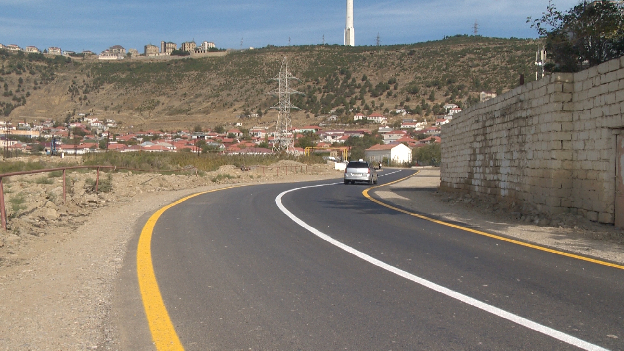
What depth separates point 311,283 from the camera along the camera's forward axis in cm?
648

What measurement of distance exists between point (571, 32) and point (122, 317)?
17.0 m

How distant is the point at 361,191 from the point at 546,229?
47.1 feet

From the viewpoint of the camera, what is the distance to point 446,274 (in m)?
6.96

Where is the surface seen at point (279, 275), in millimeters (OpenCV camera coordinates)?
(-452, 1365, 6934)

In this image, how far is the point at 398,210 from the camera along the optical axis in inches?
622

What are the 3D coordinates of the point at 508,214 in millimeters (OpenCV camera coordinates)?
(5417, 1062, 13953)

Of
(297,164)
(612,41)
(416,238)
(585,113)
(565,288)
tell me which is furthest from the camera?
(297,164)

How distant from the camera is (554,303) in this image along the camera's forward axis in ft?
18.5

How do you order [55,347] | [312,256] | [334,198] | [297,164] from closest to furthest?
[55,347] < [312,256] < [334,198] < [297,164]

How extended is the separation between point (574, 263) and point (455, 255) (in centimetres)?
174

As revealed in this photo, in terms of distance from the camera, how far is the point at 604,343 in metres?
4.46

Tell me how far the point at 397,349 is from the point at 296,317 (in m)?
1.23

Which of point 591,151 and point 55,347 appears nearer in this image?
point 55,347

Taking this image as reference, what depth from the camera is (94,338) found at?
4668mm

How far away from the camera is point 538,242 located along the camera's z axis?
31.6 feet

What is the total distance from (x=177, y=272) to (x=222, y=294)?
136 centimetres

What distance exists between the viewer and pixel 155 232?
10.7m

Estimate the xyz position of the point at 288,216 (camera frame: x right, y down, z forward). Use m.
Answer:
(-0.64, 1.11, 13.66)

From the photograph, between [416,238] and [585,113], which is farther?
[585,113]

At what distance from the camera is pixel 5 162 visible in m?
32.9

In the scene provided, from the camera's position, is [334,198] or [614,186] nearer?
[614,186]

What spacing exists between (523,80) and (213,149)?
53998 millimetres
